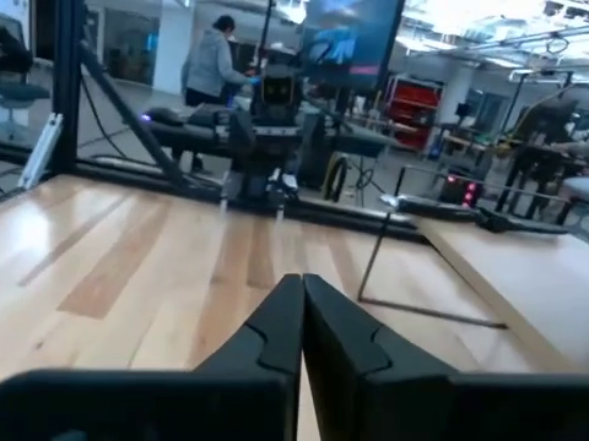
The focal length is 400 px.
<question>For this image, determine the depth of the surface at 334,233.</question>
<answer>Approximately 749 millimeters.</answer>
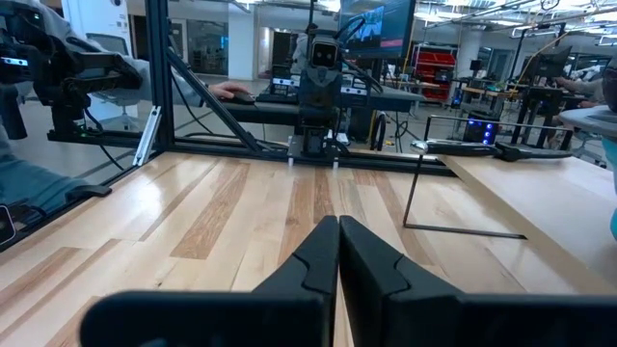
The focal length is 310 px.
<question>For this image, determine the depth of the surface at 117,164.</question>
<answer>Approximately 629 millimeters.</answer>
